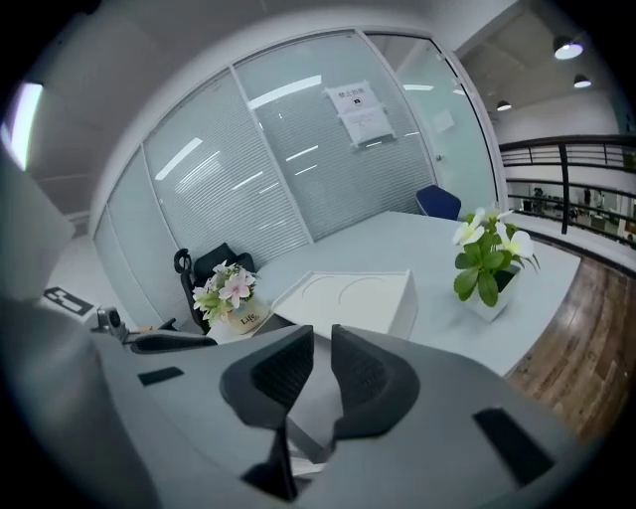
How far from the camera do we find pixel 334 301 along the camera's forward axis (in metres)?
0.25

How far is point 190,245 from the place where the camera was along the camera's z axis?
1018 mm

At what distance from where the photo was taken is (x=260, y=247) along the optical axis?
104.7cm

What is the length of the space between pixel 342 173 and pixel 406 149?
21.23 inches

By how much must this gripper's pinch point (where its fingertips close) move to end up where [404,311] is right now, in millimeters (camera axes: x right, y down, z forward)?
(119, 25, 72)

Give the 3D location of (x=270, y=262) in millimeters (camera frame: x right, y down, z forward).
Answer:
(-364, 70, 1051)

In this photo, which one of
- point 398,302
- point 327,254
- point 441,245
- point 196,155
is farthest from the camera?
point 196,155

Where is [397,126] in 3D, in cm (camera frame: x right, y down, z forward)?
(55.1, -92.3, 83.6)

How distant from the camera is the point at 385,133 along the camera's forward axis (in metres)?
0.85

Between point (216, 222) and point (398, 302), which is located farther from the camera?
point (216, 222)

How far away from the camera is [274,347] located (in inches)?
2.90

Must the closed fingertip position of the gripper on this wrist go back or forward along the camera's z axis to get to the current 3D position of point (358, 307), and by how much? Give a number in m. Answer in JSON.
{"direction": "forward", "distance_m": 0.105}

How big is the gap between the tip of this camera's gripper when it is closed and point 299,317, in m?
0.15

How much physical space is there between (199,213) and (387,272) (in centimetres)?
131.0

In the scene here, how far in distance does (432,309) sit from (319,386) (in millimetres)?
221

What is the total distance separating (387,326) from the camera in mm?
146

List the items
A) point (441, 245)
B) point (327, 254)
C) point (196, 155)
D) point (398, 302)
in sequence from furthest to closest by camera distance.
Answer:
point (196, 155) → point (327, 254) → point (441, 245) → point (398, 302)

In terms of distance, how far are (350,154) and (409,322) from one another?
41.26 inches

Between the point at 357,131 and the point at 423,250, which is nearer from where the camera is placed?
the point at 423,250

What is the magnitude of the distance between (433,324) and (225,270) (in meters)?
0.49

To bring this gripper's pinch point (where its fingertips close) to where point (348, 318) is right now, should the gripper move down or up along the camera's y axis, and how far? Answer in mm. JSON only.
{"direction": "down", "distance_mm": 39}

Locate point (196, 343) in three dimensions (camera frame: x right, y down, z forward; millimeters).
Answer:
(-137, 99, 122)

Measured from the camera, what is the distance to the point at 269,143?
33.69 inches

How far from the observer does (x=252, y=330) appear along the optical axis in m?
0.38

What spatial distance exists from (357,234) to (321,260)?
0.909 feet

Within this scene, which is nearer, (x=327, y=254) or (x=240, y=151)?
(x=327, y=254)

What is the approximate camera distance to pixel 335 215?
3.356 feet
